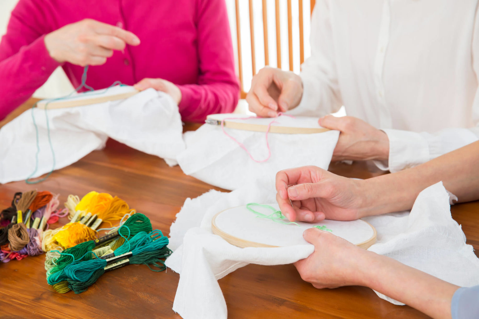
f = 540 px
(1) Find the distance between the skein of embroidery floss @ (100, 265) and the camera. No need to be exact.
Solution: Close to 57 centimeters.
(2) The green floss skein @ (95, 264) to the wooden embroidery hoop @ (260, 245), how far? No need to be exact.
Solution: I'd say 17 centimeters.
